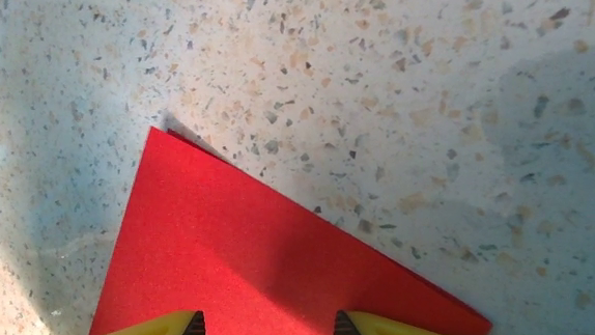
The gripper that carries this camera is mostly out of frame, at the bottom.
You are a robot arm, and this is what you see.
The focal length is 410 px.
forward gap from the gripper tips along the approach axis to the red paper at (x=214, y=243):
2 cm.
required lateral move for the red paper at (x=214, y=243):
Left.
